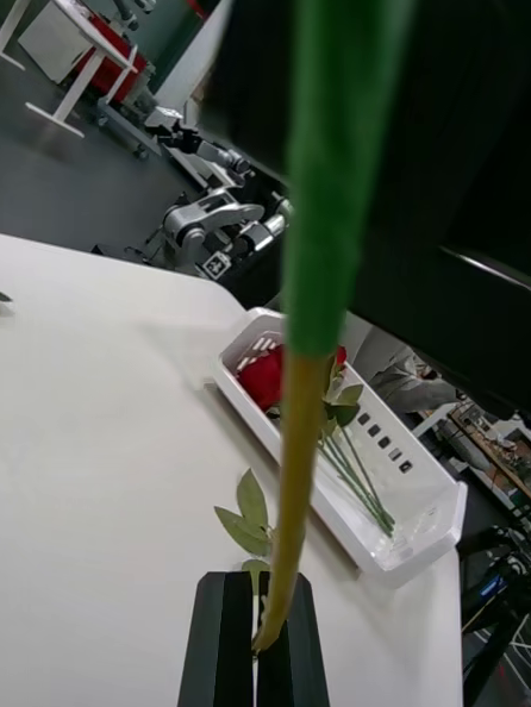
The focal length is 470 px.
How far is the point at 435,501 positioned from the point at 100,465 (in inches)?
20.65

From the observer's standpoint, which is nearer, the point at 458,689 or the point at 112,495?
the point at 112,495

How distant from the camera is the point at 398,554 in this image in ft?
1.84

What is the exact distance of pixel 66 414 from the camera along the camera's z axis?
0.40 meters

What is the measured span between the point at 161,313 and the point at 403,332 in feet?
2.03

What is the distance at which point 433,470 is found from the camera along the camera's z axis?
0.73m

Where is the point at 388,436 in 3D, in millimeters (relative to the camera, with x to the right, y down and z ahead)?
(201, 135, 765)

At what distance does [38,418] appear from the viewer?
1.219 ft

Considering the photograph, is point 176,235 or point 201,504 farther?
point 176,235

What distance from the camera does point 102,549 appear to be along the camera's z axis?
1.068 ft

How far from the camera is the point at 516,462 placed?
2.85 meters

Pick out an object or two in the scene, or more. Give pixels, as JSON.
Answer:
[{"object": "stem", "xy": [319, 210]}]

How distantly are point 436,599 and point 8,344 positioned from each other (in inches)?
24.65

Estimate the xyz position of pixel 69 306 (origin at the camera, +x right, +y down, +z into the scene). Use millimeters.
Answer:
(-223, -54, 526)

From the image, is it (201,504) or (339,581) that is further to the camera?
(339,581)

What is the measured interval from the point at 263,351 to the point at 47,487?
0.40 m

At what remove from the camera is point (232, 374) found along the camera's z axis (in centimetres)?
66.2

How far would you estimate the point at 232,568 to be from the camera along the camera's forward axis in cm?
40.5
